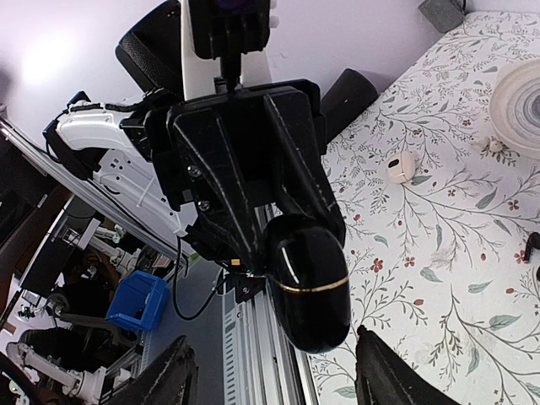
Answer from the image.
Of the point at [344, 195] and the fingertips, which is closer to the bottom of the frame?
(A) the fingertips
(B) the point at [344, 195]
A
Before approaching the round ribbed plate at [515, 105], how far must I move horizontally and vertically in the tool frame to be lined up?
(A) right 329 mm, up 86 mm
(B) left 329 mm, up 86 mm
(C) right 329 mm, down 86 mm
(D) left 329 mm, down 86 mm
A
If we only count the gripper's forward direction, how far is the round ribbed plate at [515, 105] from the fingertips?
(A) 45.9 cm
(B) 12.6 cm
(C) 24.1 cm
C
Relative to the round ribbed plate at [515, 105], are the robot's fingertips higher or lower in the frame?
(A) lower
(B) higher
A
